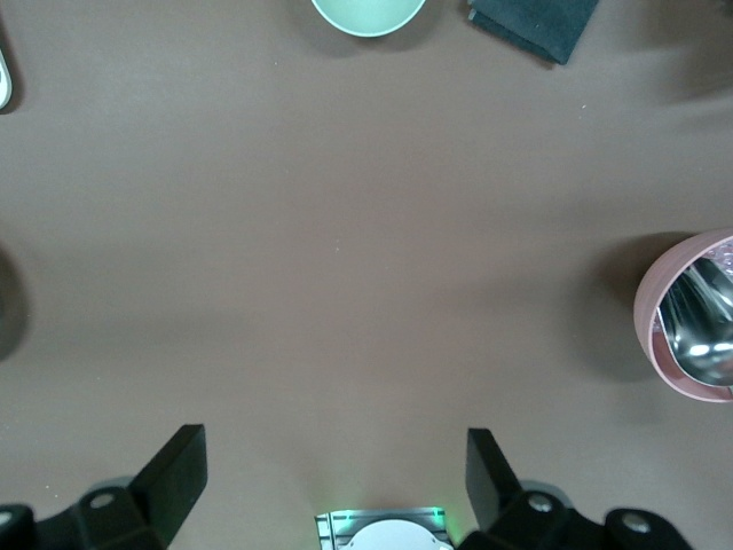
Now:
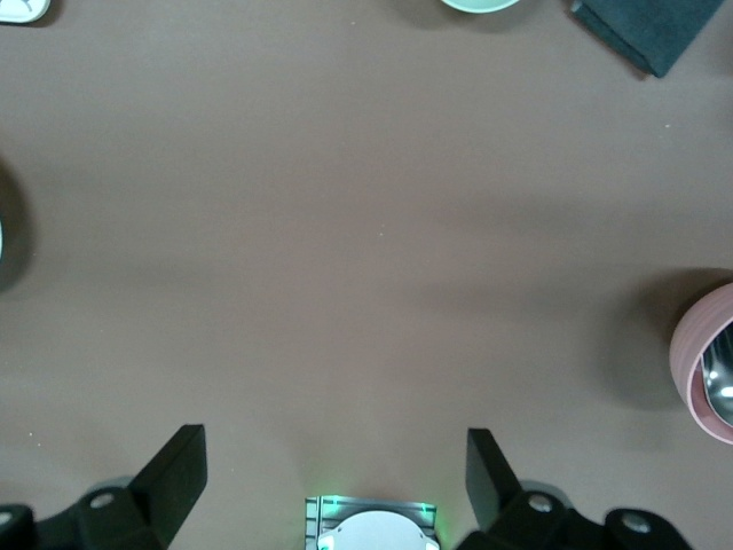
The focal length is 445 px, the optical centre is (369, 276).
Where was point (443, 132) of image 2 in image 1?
[376, 146]
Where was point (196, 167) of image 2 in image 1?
[159, 214]
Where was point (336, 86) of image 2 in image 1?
[271, 121]
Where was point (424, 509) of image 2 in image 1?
[435, 513]
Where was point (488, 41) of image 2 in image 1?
[400, 59]
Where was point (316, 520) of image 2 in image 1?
[330, 538]
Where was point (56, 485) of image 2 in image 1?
hidden
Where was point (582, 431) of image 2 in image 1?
[571, 412]
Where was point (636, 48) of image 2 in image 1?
[533, 42]
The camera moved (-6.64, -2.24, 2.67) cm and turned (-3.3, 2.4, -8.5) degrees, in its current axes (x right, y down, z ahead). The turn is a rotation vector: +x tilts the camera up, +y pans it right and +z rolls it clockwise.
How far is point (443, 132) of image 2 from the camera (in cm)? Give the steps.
In image 1: (376, 146)
Lens distortion: small
With the camera's turn undone = (376, 146) rotated by (3.3, -2.4, 8.5) degrees = (379, 119)
Disparity in x = 379 - 443 = -64 px
Pixels from centre = 379 - 369 = 10 px
Depth = (focal length * move right - pixels from centre * move ahead) / disparity = (445 * (-6.64) - 10 * 2.67) / (-64) = (-2954.8 - 26.7) / (-64) = -2981.5 / (-64) = 46.6 cm
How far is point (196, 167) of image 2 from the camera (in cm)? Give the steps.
In image 1: (159, 214)
Lens distortion: small
With the camera's turn undone = (159, 214) rotated by (3.3, -2.4, 8.5) degrees = (147, 153)
Disparity in x = 147 - 196 = -49 px
Pixels from centre = 147 - 369 = -222 px
Depth = (focal length * move right - pixels from centre * move ahead) / disparity = (445 * (-6.64) - (-222) * 2.67) / (-49) = (-2954.8 - (-592.74)) / (-49) = -2362.06 / (-49) = 48.2 cm
